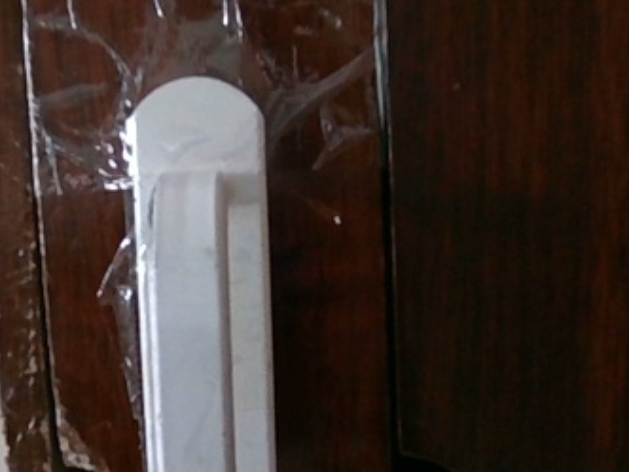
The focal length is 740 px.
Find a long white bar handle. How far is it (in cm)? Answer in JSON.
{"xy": [196, 133], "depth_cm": 16.1}
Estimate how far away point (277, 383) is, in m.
0.177
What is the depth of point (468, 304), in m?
0.177
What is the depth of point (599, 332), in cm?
17.7
